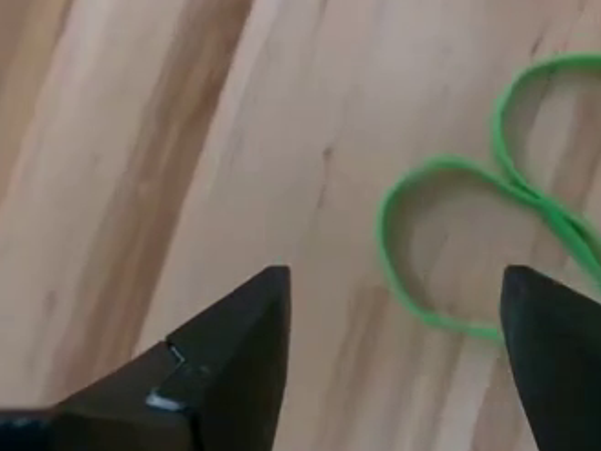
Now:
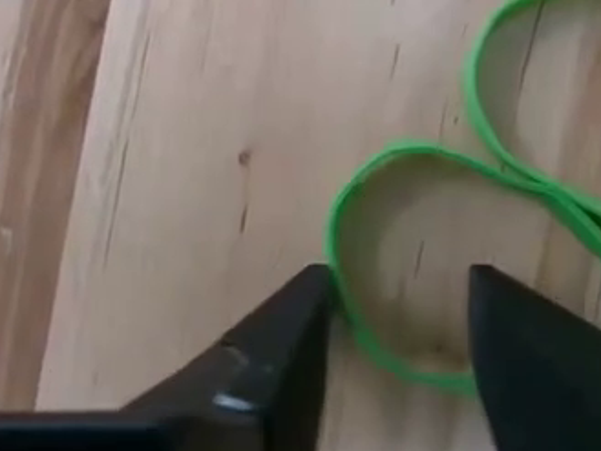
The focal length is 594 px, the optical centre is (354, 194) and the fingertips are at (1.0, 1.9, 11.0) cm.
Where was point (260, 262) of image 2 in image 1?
[329, 232]
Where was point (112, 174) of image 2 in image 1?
[229, 152]
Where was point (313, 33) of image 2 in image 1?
[388, 71]
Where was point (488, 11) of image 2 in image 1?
[514, 72]
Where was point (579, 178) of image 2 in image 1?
[566, 199]
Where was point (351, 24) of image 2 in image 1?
[416, 68]
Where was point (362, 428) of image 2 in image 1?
[391, 354]
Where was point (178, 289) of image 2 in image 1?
[266, 242]
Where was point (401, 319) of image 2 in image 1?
[427, 286]
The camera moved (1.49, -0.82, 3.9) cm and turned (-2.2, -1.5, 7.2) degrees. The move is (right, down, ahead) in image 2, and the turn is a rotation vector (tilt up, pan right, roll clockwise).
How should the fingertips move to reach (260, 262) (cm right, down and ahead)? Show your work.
Match in image 1: (329, 232)
Lens distortion: small
Without the rotation = (329, 232) rotated by (2.2, 1.5, -7.2) degrees = (348, 211)
Parallax in x = 348 - 260 = 88 px
Pixels from centre = 348 - 354 = -6 px
Depth = (focal length * move right - pixels from centre * move ahead) / parallax = (594 * 1.49 - (-6) * 3.9) / 88 = (885.06 - (-23.4)) / 88 = 908.46 / 88 = 10.3 cm
Right of the camera = (x - centre x) * depth / focal length = (260 - 354) * 10.3 / 594 = -1.6 cm
Down from the camera = (y - centre y) * depth / focal length = (262 - 194) * 10.3 / 594 = 1.2 cm
Offset = (right, down, depth) - fingertips = (-1.6, 1.2, 10.3) - (1.0, 1.9, 11.0) = (-2.6, -0.7, -0.7) cm
Would closing now pinch that exact spot? maybe
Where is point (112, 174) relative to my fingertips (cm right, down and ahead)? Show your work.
Match in image 1: (229, 152)
Lens distortion: small
Without the rotation = (229, 152) rotated by (2.2, 1.5, -7.2) degrees = (239, 144)
Parallax in x = 239 - 112 = 127 px
Pixels from centre = 239 - 354 = -115 px
Depth = (focal length * move right - pixels from centre * move ahead) / parallax = (594 * 1.49 - (-115) * 3.9) / 127 = (885.06 - (-448.5)) / 127 = 1333.56 / 127 = 10.5 cm
Right of the camera = (x - centre x) * depth / focal length = (112 - 354) * 10.5 / 594 = -4.3 cm
Down from the camera = (y - centre y) * depth / focal length = (174 - 194) * 10.5 / 594 = -0.4 cm
Offset = (right, down, depth) - fingertips = (-4.3, -0.4, 10.5) - (1.0, 1.9, 11.0) = (-5.3, -2.3, -0.5) cm
Would closing now pinch that exact spot? no
